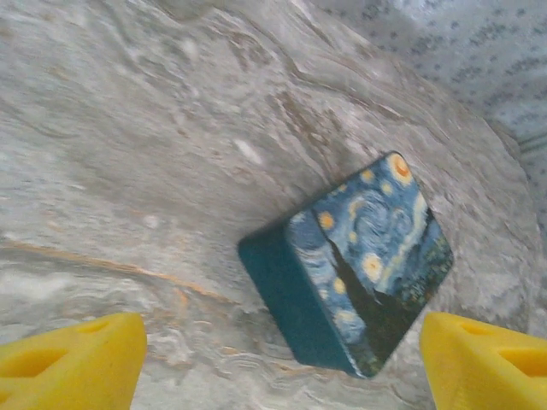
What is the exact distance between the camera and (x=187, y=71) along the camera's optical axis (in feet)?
1.003

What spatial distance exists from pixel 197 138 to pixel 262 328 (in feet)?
0.561

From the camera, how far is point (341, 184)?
10.60 inches

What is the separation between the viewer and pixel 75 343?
0.071 meters

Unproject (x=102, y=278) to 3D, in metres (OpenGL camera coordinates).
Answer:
(-0.117, -0.049, -0.223)

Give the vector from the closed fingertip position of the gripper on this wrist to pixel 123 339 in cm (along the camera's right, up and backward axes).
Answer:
(-3.9, 0.2, 1.1)

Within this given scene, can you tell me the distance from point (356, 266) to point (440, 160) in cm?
35.6

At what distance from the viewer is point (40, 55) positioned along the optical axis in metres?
0.239

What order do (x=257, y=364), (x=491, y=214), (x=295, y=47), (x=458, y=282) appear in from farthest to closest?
1. (x=491, y=214)
2. (x=458, y=282)
3. (x=295, y=47)
4. (x=257, y=364)

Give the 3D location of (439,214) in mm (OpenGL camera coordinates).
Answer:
(232, -13, -478)

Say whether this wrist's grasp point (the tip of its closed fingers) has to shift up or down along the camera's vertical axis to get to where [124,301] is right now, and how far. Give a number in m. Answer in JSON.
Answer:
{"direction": "down", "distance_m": 0.030}

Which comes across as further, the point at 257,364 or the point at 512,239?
the point at 512,239

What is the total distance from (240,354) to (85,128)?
0.676 feet

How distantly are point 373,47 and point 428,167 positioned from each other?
0.200 m

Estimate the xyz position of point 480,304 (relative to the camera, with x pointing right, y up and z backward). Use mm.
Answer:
(290, -141, -474)

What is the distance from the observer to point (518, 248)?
23.37 inches

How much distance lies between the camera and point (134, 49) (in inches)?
11.08

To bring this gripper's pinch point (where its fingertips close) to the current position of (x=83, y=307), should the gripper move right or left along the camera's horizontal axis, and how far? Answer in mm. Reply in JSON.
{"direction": "left", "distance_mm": 126}

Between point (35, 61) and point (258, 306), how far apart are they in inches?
9.77

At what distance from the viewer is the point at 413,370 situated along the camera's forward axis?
36.2cm

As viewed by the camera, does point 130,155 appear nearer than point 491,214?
Yes

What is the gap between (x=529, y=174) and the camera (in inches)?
30.48

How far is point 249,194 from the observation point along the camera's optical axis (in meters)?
0.307

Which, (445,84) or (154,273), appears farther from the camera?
(445,84)

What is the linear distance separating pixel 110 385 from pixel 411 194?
296 mm

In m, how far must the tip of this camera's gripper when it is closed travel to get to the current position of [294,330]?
0.185

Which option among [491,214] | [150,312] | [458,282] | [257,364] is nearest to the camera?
[150,312]
